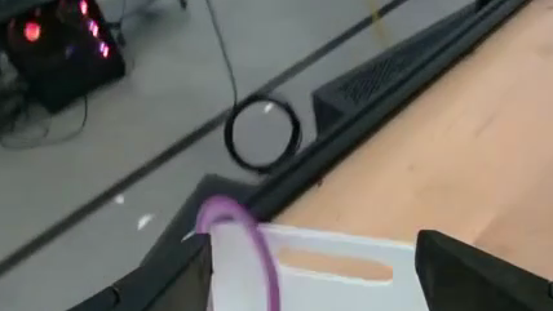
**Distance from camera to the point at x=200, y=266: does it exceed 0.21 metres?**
no

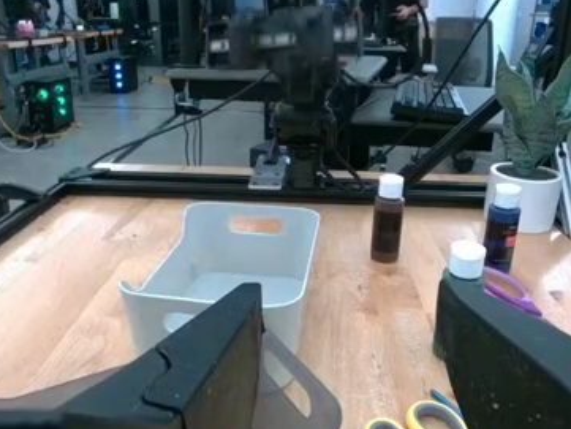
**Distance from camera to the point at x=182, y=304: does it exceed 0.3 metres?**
yes

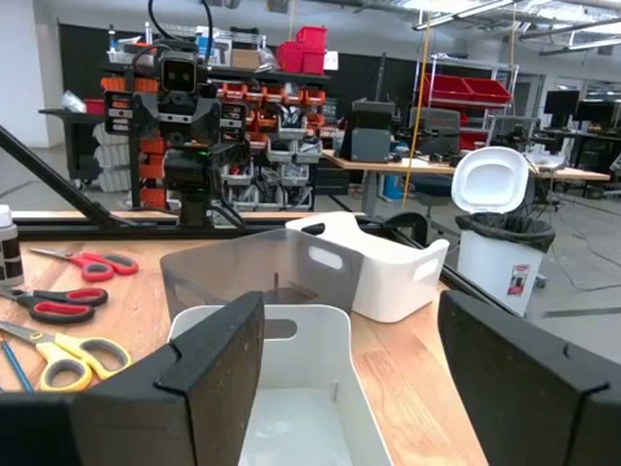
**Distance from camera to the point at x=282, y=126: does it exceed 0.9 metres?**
yes

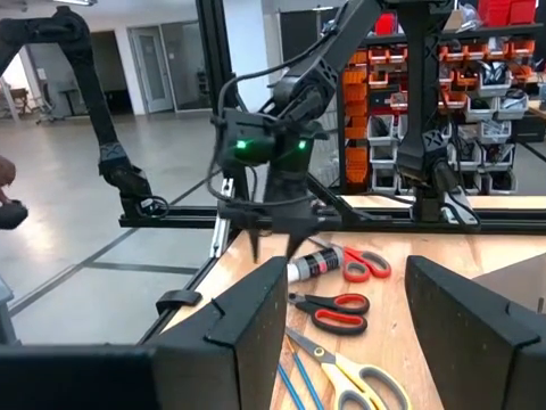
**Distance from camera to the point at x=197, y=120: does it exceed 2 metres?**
yes

